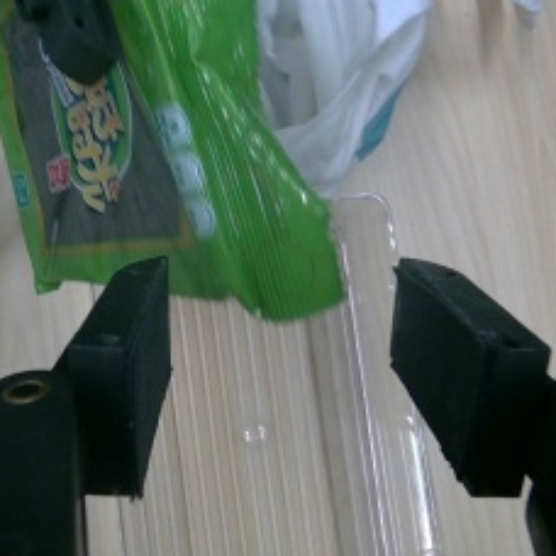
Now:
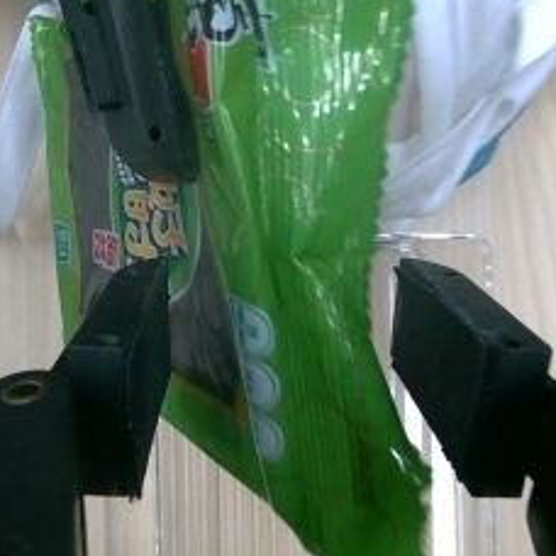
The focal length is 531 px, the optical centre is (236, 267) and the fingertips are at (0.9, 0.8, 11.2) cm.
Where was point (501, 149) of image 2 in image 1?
[397, 125]
